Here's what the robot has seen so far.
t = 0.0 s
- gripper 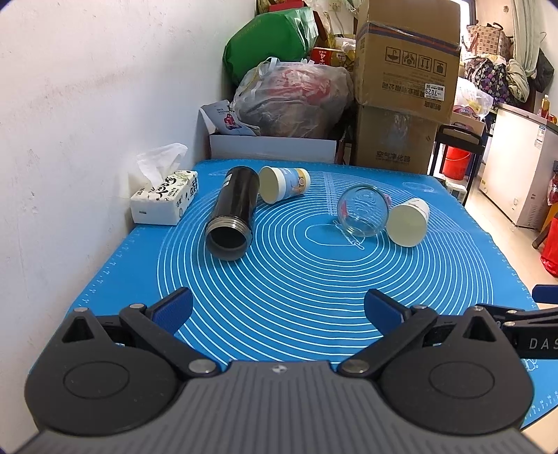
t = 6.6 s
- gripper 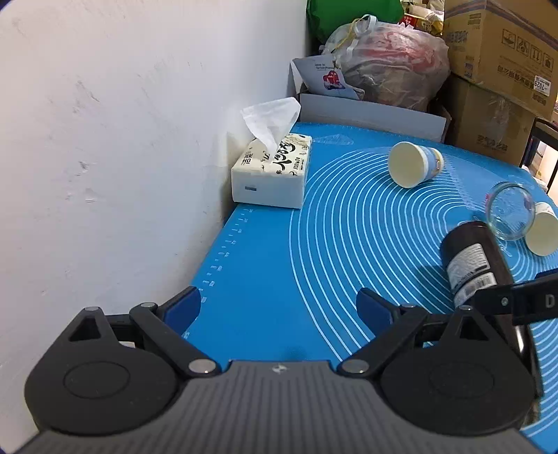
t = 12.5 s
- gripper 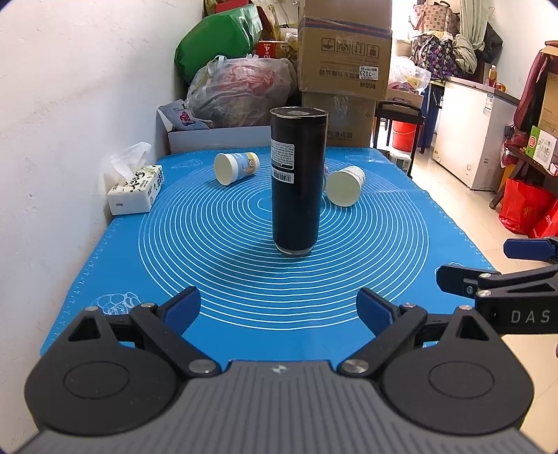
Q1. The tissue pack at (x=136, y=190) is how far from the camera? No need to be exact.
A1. Approximately 433 mm

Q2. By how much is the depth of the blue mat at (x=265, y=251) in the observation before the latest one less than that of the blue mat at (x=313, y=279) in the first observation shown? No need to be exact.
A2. 52 mm

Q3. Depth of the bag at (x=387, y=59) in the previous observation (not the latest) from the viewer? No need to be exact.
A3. Approximately 508 mm

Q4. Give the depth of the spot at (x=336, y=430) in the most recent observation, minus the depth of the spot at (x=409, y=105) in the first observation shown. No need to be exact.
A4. -514 mm

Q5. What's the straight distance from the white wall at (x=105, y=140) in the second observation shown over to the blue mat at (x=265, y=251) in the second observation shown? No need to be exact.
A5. Approximately 188 mm

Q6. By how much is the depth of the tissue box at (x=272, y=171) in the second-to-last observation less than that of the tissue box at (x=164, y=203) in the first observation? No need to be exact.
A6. 95 mm

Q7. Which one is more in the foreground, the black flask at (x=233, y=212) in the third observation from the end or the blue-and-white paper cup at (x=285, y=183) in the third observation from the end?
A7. The black flask

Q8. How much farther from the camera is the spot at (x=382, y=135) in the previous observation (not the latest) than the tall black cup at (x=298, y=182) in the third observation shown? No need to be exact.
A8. 233 mm

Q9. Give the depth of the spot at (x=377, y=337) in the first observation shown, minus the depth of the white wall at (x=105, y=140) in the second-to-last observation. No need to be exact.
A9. 111 mm

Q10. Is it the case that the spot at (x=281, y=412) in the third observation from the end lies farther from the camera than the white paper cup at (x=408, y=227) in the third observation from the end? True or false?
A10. False

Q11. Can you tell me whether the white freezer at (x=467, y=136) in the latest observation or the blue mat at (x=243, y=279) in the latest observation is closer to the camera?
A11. The blue mat

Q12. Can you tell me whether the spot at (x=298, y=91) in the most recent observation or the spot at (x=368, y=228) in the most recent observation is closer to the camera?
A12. The spot at (x=368, y=228) in the most recent observation

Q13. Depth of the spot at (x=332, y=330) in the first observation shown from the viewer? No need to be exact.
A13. Approximately 257 mm

